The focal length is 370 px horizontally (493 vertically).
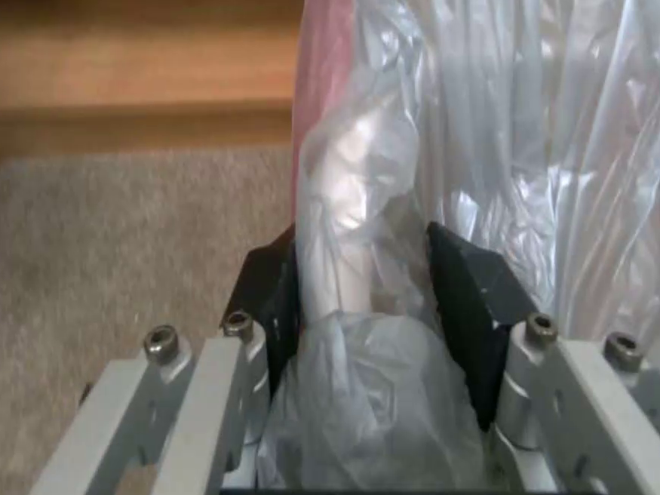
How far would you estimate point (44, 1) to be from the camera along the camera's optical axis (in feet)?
1.326

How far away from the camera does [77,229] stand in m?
0.385

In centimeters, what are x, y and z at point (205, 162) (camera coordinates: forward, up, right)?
(42.0, 7.3, -14.3)

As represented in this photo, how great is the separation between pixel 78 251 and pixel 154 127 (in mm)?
123

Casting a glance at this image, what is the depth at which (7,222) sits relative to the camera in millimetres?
383

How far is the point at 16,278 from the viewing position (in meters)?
0.363

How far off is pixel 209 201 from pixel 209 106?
77 mm

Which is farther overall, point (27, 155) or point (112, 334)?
point (27, 155)

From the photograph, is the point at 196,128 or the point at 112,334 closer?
the point at 112,334

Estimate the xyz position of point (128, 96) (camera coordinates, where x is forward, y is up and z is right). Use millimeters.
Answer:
(367, 113, -202)

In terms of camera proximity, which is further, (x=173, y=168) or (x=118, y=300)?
(x=173, y=168)

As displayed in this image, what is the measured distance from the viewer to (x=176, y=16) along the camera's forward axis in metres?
0.407

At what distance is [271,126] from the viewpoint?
40.6cm

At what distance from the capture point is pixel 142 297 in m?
0.362

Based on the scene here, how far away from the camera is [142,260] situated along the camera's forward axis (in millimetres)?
376

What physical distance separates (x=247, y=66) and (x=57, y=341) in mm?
271

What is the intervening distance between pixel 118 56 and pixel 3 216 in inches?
6.88

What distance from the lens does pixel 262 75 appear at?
0.384m

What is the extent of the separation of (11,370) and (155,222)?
157 millimetres

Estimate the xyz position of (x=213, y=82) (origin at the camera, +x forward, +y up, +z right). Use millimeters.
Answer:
(378, 128, -120)

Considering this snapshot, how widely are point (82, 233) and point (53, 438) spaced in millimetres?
152
